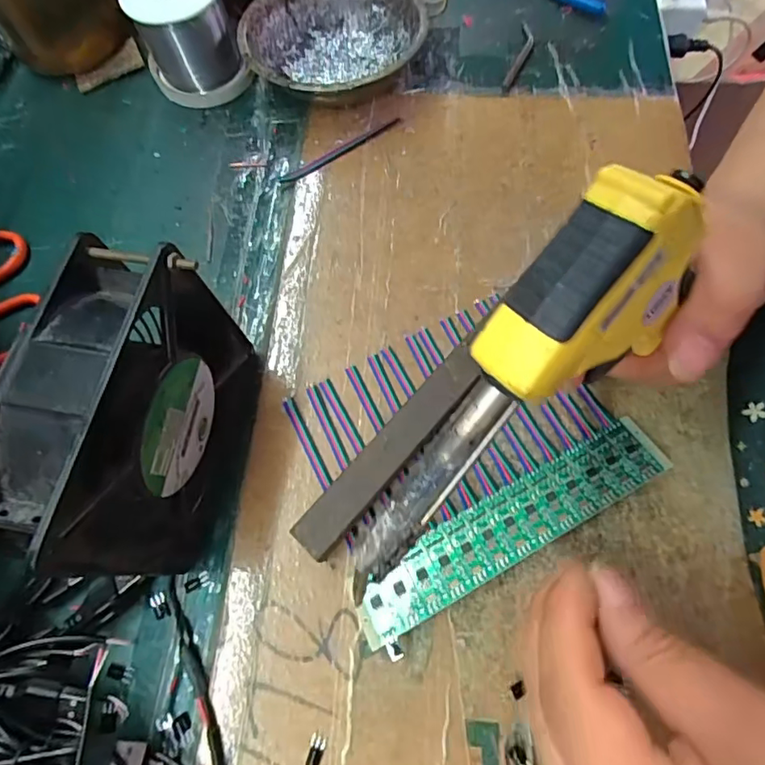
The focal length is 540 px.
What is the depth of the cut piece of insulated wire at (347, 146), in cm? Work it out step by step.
Edges: (280, 184), (401, 118)
True span ≈ 9.4 cm
Apparent span = √((401 - 280)² + (184 - 118)²) = 138 px
Depth = focal length × true span / apparent span = 540 × 9.4 / 138 = 36.8 cm
